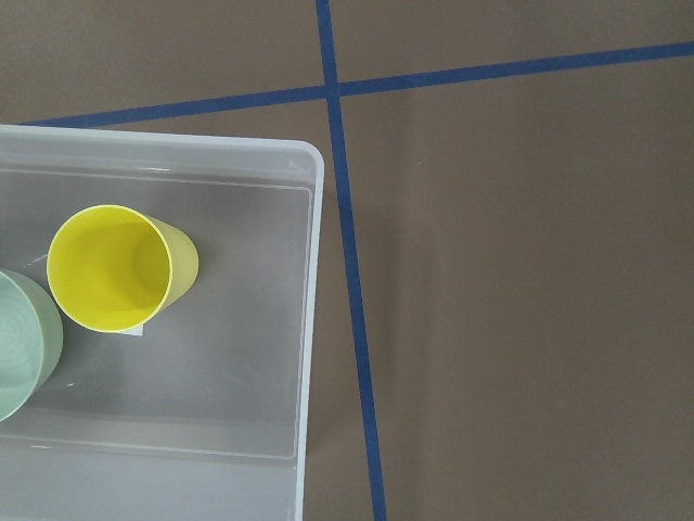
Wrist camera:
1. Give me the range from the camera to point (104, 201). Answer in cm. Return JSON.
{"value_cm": 38}
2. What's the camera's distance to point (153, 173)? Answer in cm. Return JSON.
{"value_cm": 38}
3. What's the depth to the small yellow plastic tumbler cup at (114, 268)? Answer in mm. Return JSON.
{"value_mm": 360}
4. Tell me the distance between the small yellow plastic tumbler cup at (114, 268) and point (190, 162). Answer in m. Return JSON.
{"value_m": 0.09}
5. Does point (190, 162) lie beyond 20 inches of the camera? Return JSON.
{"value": false}
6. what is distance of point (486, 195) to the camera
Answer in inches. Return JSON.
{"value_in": 15}
